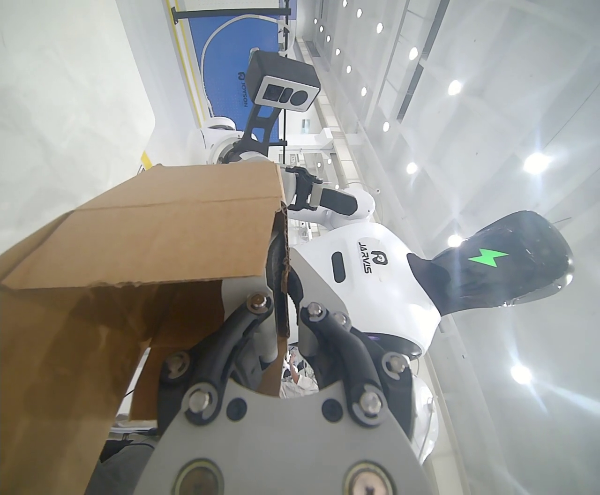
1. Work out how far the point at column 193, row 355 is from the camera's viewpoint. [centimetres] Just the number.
7.4
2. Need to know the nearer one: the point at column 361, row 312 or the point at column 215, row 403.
point at column 215, row 403
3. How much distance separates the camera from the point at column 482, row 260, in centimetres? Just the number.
42.2
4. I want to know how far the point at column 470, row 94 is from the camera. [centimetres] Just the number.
334.8
